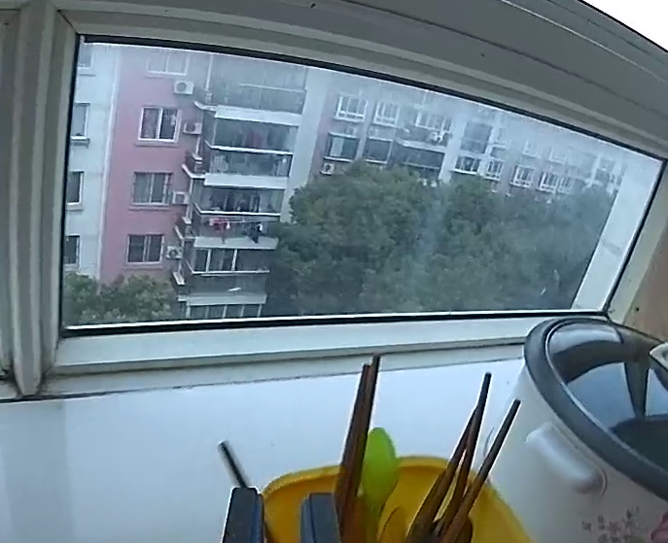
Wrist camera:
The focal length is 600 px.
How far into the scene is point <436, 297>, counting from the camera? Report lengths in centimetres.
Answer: 75.8 cm, roughly.
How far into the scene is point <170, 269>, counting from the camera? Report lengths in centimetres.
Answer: 57.2 cm, roughly.
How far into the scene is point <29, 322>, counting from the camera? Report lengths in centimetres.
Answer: 46.1 cm, roughly.
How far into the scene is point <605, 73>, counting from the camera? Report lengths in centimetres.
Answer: 61.3 cm, roughly.
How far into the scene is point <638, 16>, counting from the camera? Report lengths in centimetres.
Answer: 70.8 cm, roughly.
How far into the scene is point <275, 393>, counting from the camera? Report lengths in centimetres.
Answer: 58.1 cm, roughly.
